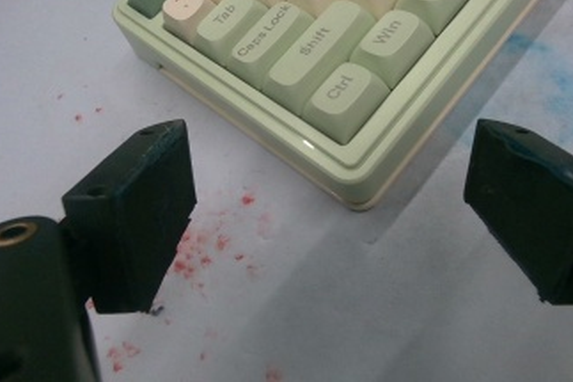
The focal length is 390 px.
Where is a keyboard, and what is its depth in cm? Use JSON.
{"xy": [332, 48], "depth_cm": 12.0}
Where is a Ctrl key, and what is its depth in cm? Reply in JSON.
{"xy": [343, 103], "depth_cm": 11.1}
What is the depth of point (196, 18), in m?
0.14
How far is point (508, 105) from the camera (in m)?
0.13
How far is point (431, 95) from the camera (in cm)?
11.5
